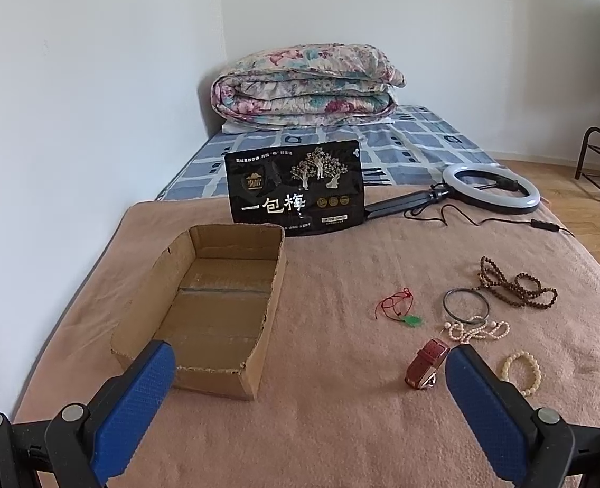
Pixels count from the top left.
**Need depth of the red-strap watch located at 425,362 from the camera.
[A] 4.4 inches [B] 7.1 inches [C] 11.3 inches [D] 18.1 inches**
C

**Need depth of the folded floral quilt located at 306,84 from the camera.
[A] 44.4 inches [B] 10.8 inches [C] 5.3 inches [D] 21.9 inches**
A

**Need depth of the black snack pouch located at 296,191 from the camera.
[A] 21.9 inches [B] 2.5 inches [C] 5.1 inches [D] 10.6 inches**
A

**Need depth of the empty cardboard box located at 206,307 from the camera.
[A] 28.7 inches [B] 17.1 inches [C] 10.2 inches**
B

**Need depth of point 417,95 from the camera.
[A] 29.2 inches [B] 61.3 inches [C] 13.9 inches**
B

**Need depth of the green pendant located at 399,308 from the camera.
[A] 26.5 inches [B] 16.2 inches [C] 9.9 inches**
B

